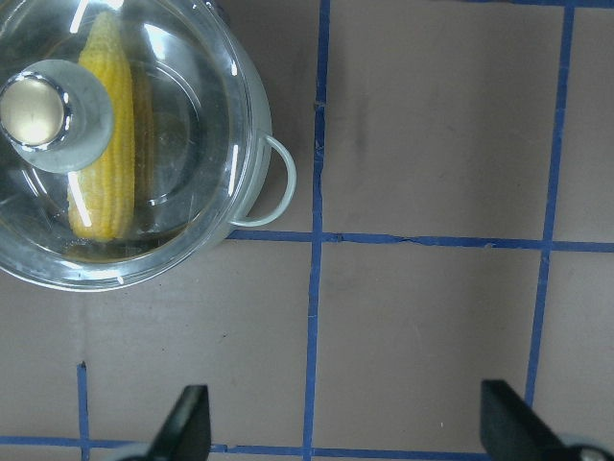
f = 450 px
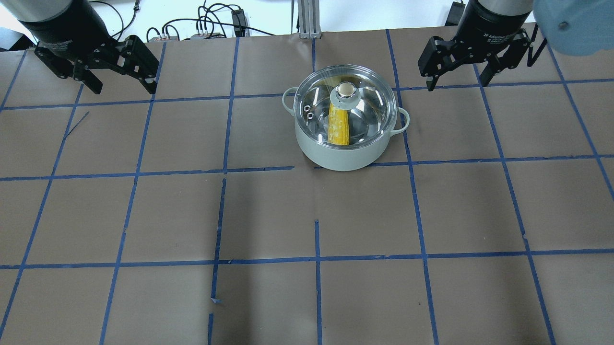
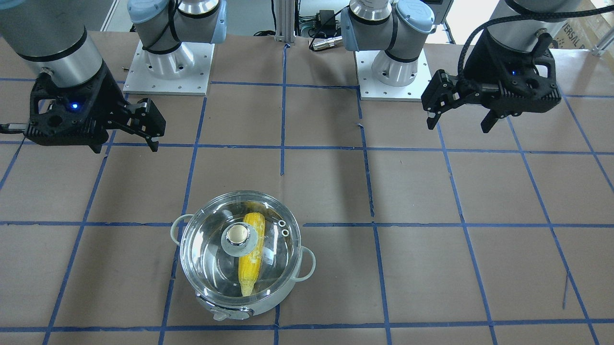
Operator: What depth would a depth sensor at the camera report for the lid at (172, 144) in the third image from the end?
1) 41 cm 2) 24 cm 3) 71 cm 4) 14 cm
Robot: 1
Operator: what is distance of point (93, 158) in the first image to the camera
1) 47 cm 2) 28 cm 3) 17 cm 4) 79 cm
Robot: 2
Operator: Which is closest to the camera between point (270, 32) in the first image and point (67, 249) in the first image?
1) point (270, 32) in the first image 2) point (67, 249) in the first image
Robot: 2
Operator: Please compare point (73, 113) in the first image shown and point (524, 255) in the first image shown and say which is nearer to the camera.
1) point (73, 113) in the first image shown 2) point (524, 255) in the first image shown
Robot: 1
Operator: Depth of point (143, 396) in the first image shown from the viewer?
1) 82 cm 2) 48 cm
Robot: 2
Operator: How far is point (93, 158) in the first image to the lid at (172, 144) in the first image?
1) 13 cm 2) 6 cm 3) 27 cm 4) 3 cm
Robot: 1
